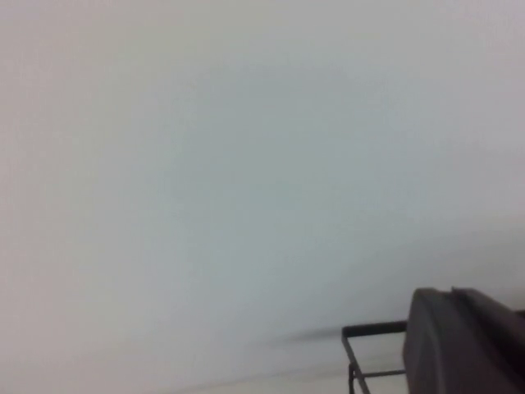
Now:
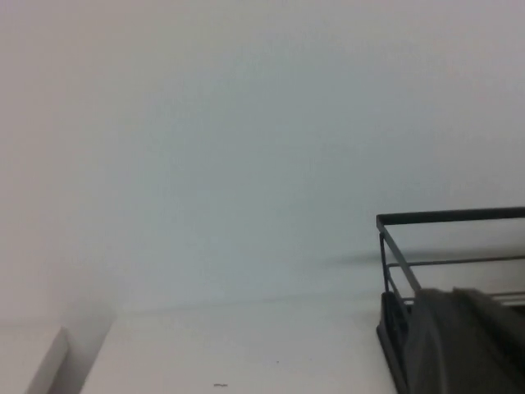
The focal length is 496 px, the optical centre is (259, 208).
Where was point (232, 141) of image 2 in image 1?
[155, 251]
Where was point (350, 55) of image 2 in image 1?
[315, 168]
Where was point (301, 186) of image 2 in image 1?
[235, 301]
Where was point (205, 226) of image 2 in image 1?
[110, 339]
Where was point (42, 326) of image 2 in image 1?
out of view
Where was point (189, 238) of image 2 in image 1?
[87, 351]
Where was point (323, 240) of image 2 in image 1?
[254, 353]
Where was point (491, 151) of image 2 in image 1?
[451, 276]
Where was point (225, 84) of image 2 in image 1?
[151, 188]
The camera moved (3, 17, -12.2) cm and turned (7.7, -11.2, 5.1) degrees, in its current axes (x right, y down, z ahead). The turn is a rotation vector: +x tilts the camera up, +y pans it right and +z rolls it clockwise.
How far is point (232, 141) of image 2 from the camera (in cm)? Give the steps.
In image 1: (155, 251)
Lens distortion: small
Corrected for the turn = (155, 251) rotated by (-7.7, 11.2, -5.1) degrees = (259, 323)
Disparity in y = 323 - 141 = 182 px
Pixels from centre = 323 - 208 = 115 px
Depth = (focal length × move down - pixels from centre × move ahead) / disparity = (496 × 17 - 115 × (-12.2)) / 182 = (8432 - (-1403)) / 182 = 9835 / 182 = 54.0 cm
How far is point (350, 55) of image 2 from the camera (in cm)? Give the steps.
In image 1: (315, 168)
Lens distortion: small
Corrected for the turn = (315, 168) rotated by (-7.7, 11.2, -5.1) degrees = (415, 225)
Disparity in y = 225 - 55 = 170 px
Pixels from centre = 225 - 208 = 17 px
Depth = (focal length × move down - pixels from centre × move ahead) / disparity = (496 × 17 - 17 × (-12.2)) / 170 = (8432 - (-207.4)) / 170 = 8639.4 / 170 = 50.8 cm
